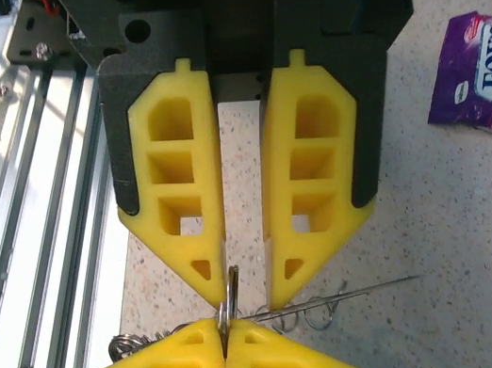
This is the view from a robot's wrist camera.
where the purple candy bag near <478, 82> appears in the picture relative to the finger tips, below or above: Above
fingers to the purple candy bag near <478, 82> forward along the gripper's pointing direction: 0.263 meters
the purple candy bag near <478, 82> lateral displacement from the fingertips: Right by 0.220 meters
